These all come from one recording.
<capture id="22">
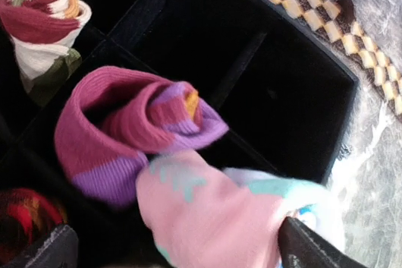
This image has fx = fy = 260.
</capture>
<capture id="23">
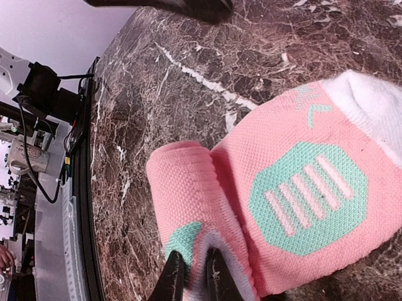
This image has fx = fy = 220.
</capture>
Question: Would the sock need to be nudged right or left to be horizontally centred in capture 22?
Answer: right

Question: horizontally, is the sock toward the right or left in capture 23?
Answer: right

